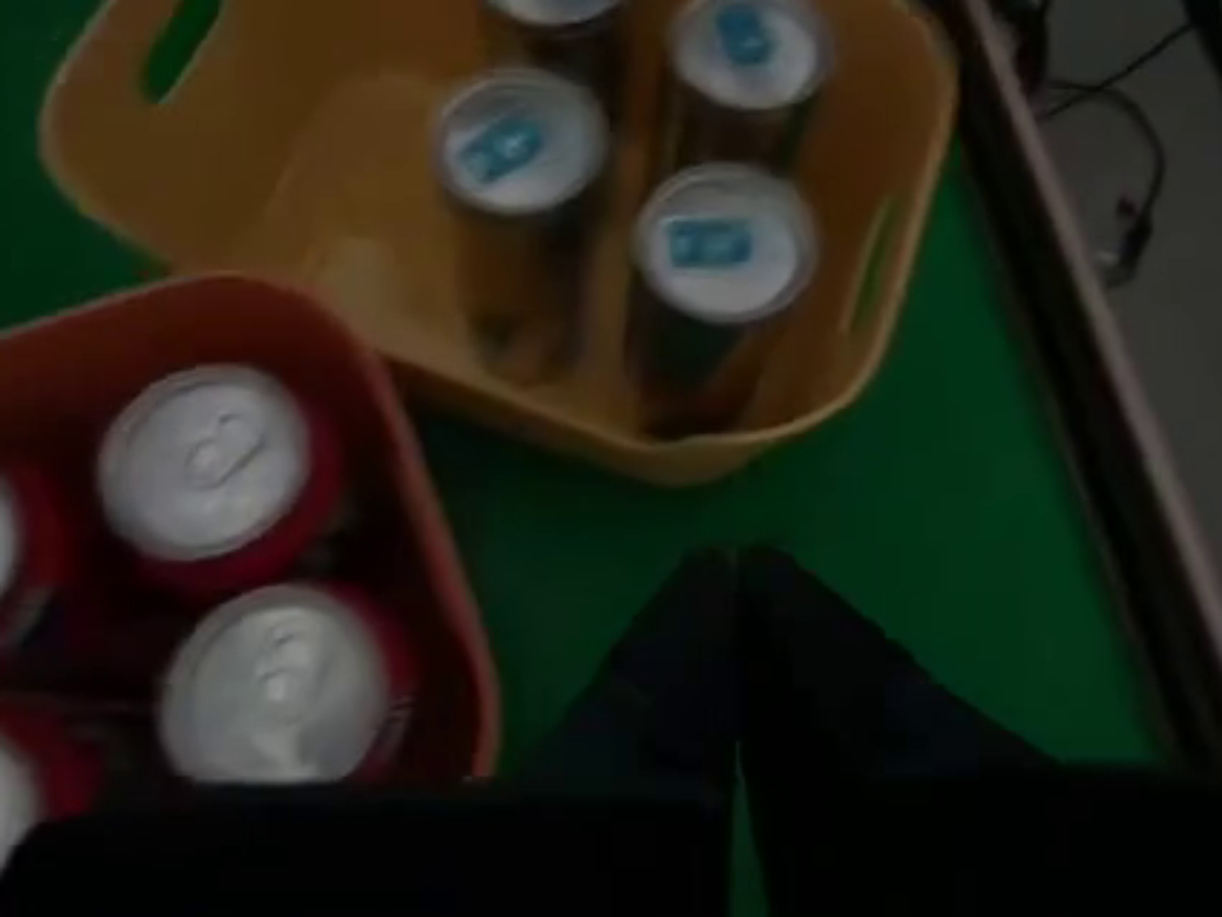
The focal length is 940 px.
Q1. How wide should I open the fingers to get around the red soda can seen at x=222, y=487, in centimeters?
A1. 6.6 cm

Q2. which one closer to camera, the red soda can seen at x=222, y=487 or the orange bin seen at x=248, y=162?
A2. the red soda can

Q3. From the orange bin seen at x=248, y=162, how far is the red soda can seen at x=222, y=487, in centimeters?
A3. 20.4 cm

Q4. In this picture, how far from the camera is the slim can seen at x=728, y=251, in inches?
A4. 10.8 in

